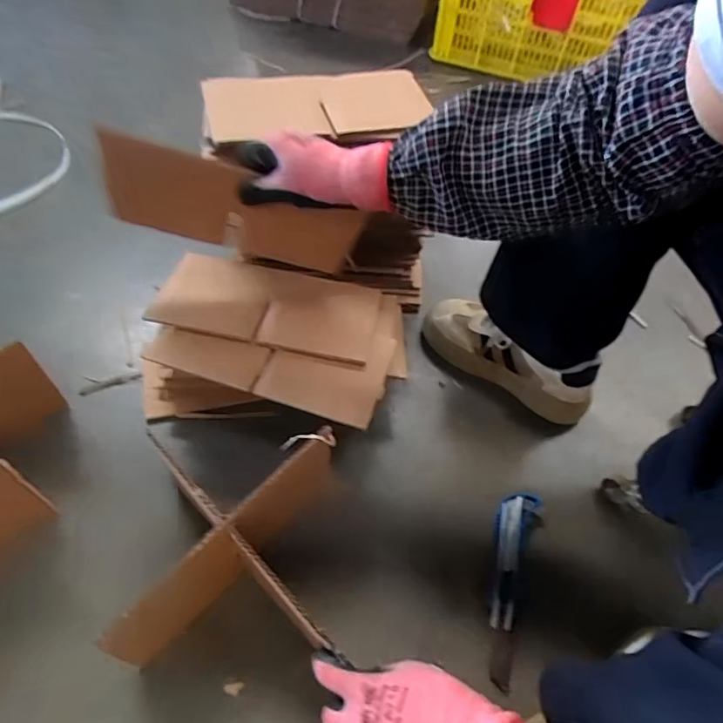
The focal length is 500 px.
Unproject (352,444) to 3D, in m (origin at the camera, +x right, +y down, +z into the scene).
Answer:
(-0.011, 0.104, 0.624)

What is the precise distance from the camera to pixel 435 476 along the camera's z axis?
614mm

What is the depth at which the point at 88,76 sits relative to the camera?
4.083ft

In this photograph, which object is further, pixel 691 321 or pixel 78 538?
pixel 691 321

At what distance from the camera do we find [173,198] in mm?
482

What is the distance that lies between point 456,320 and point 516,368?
107 millimetres

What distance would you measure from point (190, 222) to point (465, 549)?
1.505ft

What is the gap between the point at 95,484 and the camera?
0.585 m

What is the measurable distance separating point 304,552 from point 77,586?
24.3 centimetres

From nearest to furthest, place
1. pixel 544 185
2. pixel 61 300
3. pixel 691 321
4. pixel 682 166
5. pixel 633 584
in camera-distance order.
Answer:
pixel 682 166 < pixel 544 185 < pixel 633 584 < pixel 61 300 < pixel 691 321

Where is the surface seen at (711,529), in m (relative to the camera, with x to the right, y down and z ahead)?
(0.248, 0.119, 0.354)

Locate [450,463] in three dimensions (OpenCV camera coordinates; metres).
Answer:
(0.112, 0.129, 0.628)

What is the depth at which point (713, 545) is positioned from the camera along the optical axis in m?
0.346

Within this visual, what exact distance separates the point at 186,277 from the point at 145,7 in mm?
1131

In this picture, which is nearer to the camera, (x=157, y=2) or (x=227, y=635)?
(x=227, y=635)

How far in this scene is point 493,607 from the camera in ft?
1.694

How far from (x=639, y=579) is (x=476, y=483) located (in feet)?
0.637

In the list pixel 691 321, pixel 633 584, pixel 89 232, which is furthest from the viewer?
pixel 691 321

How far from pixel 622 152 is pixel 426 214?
15.3 cm

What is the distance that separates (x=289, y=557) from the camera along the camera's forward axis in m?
0.499

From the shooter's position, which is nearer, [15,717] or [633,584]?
[15,717]

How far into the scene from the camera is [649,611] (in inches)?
20.16

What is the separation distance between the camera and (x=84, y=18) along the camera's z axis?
1.234 meters
